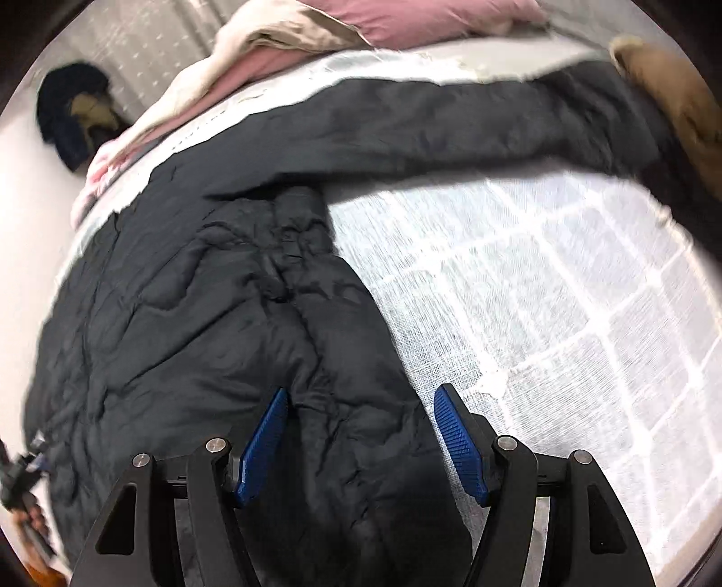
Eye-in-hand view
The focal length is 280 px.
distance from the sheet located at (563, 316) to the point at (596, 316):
2.6 cm
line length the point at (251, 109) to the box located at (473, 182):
not visible
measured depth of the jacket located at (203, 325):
12.5 cm
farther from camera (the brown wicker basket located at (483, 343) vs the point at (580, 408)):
no brown wicker basket in this image
